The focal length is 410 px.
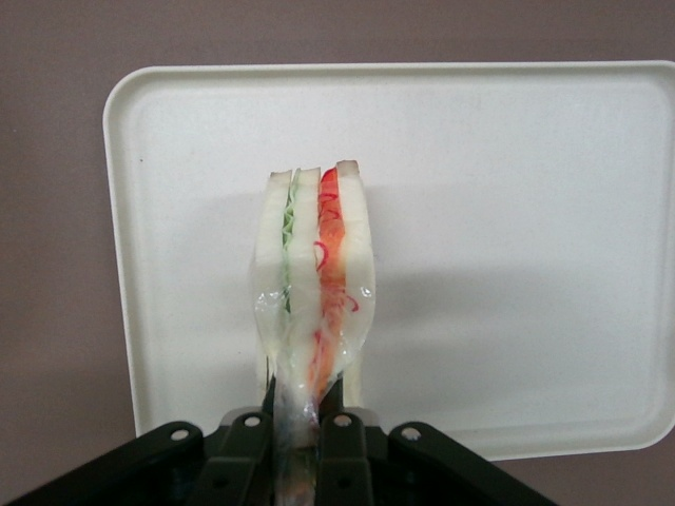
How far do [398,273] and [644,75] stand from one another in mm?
208

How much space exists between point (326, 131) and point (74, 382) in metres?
0.236

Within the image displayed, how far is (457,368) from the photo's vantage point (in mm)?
286

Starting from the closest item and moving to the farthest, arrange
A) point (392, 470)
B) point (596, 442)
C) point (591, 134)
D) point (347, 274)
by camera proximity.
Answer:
point (392, 470), point (347, 274), point (591, 134), point (596, 442)

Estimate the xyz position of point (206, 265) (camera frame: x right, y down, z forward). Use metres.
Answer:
(-0.087, 0.004, 0.265)

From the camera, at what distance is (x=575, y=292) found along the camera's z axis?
11.25 inches

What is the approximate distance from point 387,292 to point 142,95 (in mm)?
197

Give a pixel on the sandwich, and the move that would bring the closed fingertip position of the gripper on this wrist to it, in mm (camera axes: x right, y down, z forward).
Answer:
[315, 273], offset (3, -47, -5)

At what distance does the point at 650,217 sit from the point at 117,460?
33.5 cm

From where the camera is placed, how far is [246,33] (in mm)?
251

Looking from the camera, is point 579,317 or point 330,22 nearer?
point 330,22

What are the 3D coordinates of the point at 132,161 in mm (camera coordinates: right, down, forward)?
(-129, -60, 253)

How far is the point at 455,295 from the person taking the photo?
0.280m

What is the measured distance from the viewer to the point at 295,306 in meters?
0.153

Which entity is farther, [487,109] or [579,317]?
[579,317]

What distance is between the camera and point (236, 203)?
0.858 ft

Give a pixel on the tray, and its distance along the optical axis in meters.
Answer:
[505,210], 0.275 meters

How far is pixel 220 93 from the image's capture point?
0.252m

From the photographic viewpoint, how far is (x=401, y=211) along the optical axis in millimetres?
270
